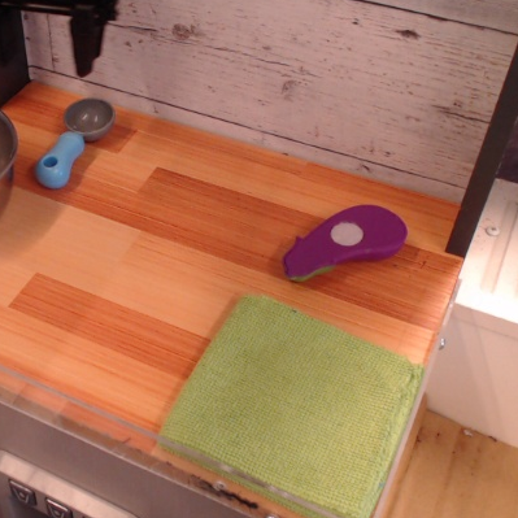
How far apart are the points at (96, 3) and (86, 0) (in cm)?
0.6
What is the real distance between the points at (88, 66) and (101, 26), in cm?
2.7
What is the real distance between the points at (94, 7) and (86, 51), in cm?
3.1
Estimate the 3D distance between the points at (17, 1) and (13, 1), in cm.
0.3
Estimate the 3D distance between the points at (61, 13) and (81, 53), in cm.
2.6
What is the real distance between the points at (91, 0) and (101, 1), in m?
0.009
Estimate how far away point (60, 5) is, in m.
0.475
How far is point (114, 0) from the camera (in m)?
0.472
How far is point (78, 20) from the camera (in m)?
0.468
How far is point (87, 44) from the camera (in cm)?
48.0
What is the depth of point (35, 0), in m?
0.477
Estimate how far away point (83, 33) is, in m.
0.474
